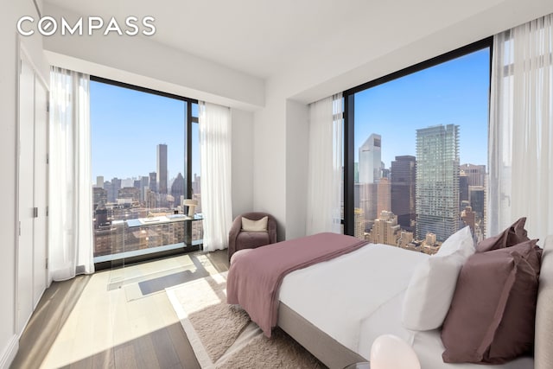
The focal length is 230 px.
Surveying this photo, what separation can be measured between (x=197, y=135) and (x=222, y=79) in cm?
105

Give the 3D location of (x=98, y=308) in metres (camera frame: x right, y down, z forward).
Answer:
(-1.79, 1.24, 2.32)

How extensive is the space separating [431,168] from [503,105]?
2.83 ft

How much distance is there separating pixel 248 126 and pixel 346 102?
1967mm

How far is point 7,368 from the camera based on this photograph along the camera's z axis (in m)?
1.57

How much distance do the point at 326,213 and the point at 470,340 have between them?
2875mm

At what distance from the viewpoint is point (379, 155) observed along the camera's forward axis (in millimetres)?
3391

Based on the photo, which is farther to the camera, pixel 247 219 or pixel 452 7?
pixel 247 219

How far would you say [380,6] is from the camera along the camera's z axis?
8.28 ft

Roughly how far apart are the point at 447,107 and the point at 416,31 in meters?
0.95

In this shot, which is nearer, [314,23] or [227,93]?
[314,23]

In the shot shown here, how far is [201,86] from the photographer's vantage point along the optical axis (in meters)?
3.60

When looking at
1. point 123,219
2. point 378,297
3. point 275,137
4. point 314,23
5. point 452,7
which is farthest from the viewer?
point 275,137

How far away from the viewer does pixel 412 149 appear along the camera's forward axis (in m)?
2.99

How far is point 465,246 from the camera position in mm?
1353

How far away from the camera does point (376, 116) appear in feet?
11.2

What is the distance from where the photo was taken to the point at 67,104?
116 inches

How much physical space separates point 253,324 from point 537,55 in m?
3.40

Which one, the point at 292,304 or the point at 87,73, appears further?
the point at 87,73

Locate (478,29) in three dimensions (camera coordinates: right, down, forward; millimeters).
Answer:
(1847, -1416, 2115)

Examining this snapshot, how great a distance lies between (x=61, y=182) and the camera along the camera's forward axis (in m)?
2.90

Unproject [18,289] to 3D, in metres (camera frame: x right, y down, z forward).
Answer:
(-2.01, 0.82, 1.80)

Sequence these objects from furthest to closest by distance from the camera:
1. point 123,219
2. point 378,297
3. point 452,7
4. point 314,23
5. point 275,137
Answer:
point 275,137 → point 123,219 → point 314,23 → point 452,7 → point 378,297
